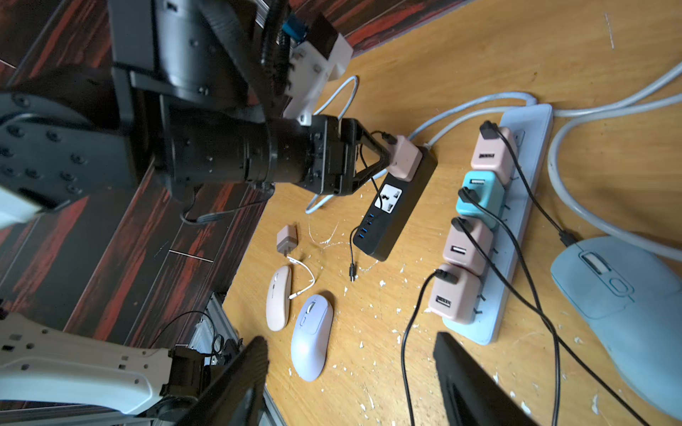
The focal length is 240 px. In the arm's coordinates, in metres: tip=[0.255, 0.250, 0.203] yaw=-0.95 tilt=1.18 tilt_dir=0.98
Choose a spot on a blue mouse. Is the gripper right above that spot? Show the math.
Blue mouse: at (626, 305)
Where the gripper would land: (493, 367)
Gap right in the picture ≈ 0.098 m
Gap up in the picture ≈ 0.029 m
Picture right, in the arm's axes = (cos(yaw), sin(yaw)) = (cos(-0.95), sin(-0.95)) = (0.582, -0.813)
Picture up, in the arm's axes = (-sin(yaw), cos(yaw)) = (0.813, 0.582)
Move = gap right · picture right + gap up · picture up = 0.098 · (0.582, -0.813) + 0.029 · (0.813, 0.582) = (0.081, -0.063) m
New position = tip + move = (0.255, 0.250) + (0.081, -0.063) = (0.336, 0.187) m
Length of the move = √(0.081² + (-0.063)²) = 0.103 m
Lined up (within 0.02 m)? 0.103 ≥ 0.02, so no
